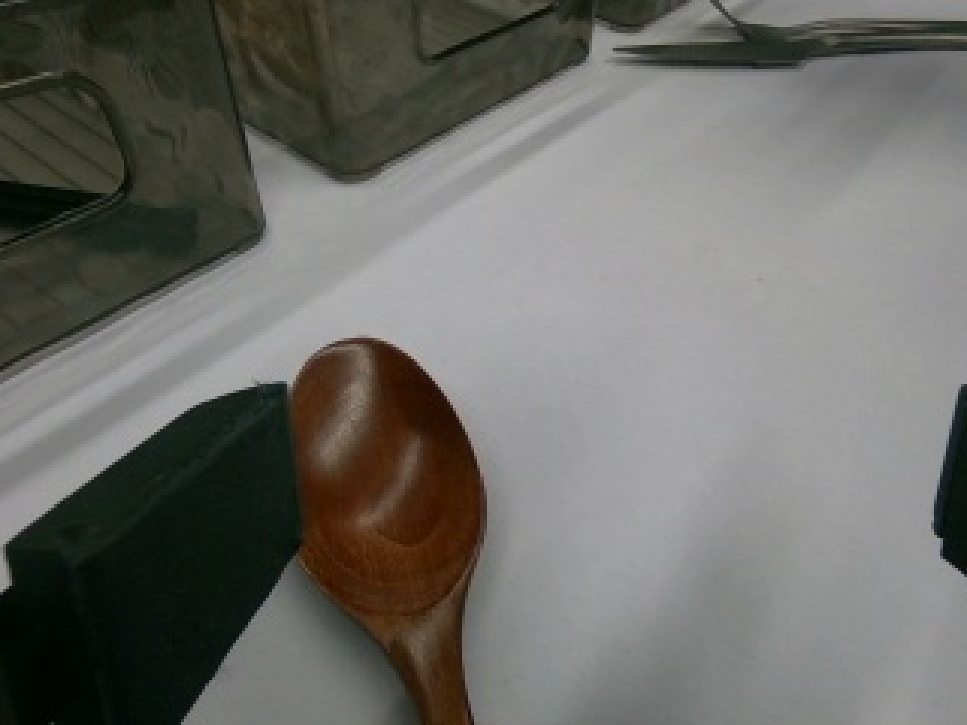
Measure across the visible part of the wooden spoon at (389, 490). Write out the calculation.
Physical size ≈ 7.3 cm
Opposite edges: (380, 344), (402, 678)
Apparent size = √((402 − 380)² + (678 − 344)²) = 335 px
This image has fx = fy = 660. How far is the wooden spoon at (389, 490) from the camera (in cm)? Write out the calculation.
Distance = focal length × physical size ÷ apparent size = 660 × 7.3 ÷ 335 = 14.4 cm
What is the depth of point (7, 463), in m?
0.147
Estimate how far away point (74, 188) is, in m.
0.204
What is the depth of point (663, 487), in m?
0.162
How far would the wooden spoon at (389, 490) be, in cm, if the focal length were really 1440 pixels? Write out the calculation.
Distance = focal length × physical size ÷ apparent size = 1440 × 7.3 ÷ 335 = 31.4 cm
